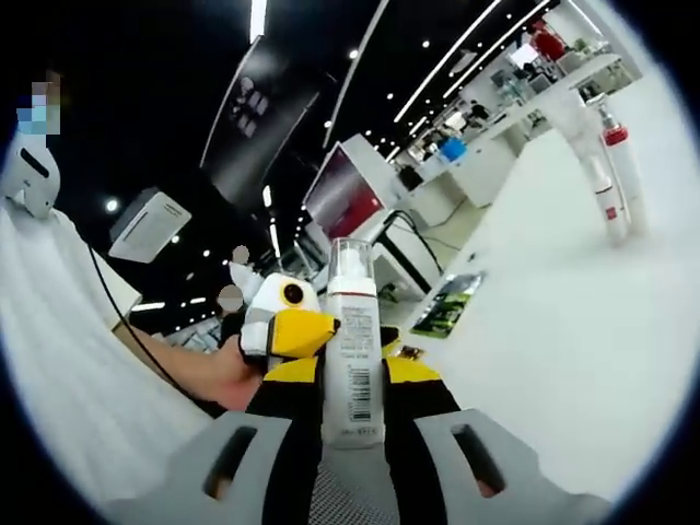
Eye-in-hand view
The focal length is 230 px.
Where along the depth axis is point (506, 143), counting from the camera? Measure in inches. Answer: 83.4 in.
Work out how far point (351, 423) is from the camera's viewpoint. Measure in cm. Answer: 8.5 cm.
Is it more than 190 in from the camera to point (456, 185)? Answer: No.
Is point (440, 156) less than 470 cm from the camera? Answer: Yes.
